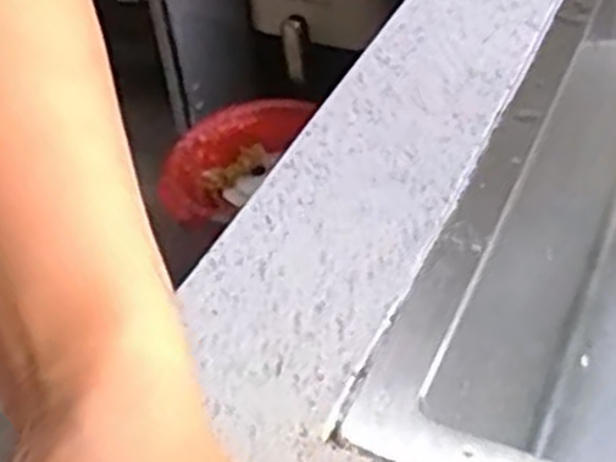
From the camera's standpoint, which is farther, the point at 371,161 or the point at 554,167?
the point at 554,167

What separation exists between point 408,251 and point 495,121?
0.316 feet

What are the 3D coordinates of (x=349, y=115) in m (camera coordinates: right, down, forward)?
(0.021, -0.058, 0.461)

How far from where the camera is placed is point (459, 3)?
0.534 m

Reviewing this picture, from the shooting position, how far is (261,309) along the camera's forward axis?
376 millimetres

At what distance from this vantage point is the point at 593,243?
661 mm

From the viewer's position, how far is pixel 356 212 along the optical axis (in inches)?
16.13

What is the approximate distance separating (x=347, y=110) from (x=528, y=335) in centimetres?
22.9

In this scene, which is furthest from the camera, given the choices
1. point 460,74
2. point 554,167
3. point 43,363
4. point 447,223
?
point 554,167

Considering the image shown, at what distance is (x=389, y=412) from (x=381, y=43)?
9.36 inches

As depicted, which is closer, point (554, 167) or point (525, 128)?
point (525, 128)

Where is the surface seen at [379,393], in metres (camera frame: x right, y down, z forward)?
(0.026, 0.057, 0.347)

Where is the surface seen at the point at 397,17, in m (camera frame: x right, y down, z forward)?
(0.052, -0.123, 0.530)

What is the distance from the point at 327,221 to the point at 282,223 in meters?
0.020

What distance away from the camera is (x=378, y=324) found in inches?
14.48

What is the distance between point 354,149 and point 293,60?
92.5 cm

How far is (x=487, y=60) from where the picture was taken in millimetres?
485

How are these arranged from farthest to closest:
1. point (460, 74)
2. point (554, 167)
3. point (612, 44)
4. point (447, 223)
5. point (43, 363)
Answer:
point (612, 44) > point (554, 167) > point (460, 74) > point (447, 223) > point (43, 363)

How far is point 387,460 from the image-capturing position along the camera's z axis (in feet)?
1.073

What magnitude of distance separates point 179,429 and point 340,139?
0.818 ft

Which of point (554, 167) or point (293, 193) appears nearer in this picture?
point (293, 193)

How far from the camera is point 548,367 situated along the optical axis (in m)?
0.601

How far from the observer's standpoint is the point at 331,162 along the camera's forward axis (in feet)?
1.435
